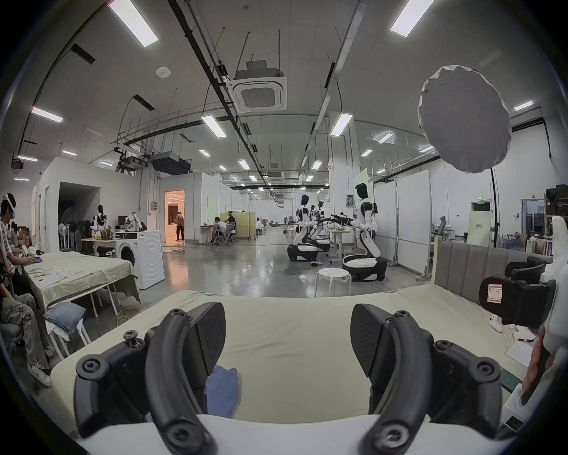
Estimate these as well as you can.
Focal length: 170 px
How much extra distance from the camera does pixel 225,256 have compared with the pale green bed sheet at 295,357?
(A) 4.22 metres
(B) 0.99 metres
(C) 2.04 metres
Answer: A
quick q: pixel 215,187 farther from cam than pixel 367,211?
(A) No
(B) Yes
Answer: B
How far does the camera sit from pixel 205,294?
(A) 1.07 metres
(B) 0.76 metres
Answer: A
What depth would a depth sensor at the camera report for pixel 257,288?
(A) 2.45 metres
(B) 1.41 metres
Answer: A
